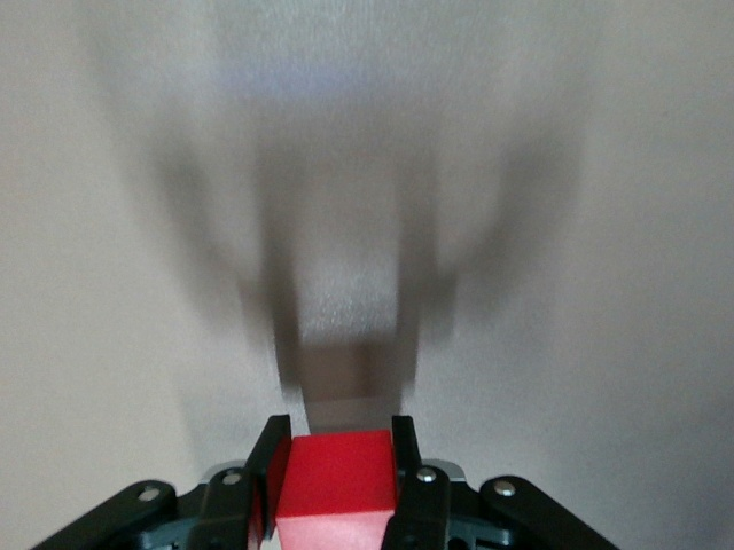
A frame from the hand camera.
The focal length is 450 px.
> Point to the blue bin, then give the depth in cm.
Not found
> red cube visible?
Yes
